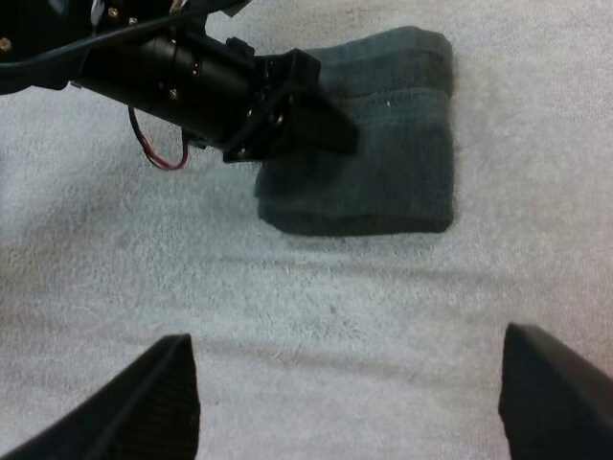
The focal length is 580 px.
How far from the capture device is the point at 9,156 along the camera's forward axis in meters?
0.583

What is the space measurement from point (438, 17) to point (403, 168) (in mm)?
142

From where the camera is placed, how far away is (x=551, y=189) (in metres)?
0.407

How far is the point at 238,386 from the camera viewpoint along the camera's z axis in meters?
0.437

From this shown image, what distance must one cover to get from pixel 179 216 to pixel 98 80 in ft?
0.586

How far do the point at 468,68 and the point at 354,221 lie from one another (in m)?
0.149

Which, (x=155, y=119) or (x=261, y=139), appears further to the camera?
(x=155, y=119)

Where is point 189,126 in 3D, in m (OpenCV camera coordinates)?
(-0.080, -0.072, 0.375)

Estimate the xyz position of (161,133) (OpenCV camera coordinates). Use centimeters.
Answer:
(-13.8, -9.5, 53.0)

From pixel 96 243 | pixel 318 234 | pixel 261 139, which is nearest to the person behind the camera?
pixel 261 139

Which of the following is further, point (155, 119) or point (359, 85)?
point (155, 119)

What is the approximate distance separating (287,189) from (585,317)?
223mm

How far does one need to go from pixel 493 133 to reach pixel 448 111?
0.122 ft

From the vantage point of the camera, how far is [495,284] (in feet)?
1.312

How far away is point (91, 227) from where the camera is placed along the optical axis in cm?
52.4

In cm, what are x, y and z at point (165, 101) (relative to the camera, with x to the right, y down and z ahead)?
(-8.9, -8.3, 35.3)

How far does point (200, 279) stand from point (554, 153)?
0.283 meters

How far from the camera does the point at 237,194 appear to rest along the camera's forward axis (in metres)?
0.486

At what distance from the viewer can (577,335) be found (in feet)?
1.231

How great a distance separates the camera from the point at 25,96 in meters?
0.601

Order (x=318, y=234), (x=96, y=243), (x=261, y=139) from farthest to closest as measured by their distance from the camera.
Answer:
(x=96, y=243) → (x=318, y=234) → (x=261, y=139)

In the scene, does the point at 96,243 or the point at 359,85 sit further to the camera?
the point at 96,243

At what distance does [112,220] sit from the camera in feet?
1.701
